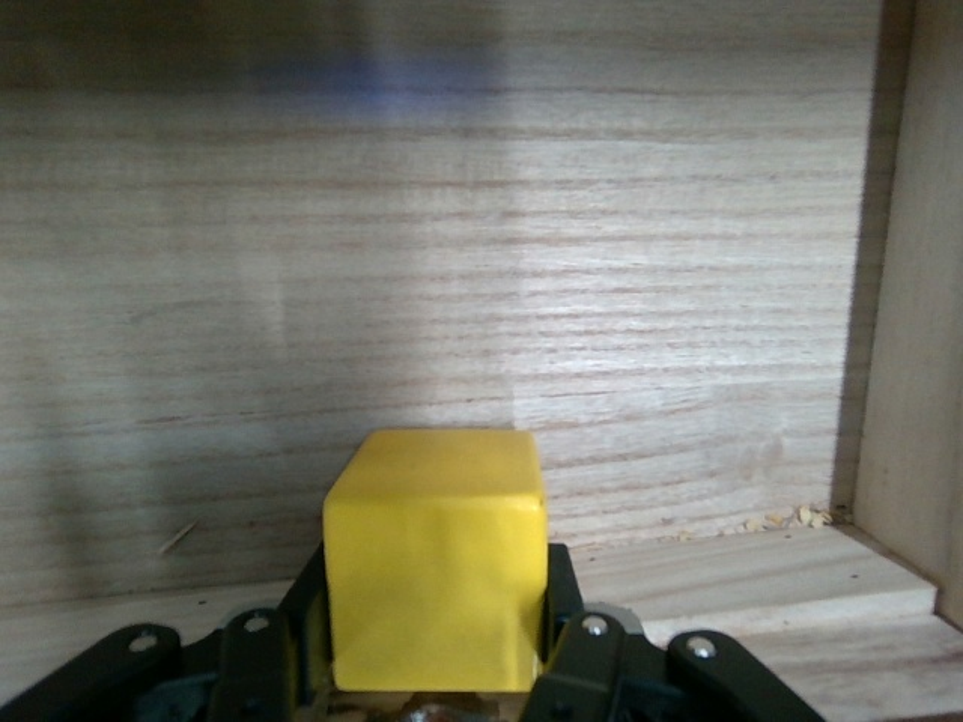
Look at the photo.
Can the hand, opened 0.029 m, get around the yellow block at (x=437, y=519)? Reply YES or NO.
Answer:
NO.
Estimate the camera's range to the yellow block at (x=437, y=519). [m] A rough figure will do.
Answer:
0.13 m.
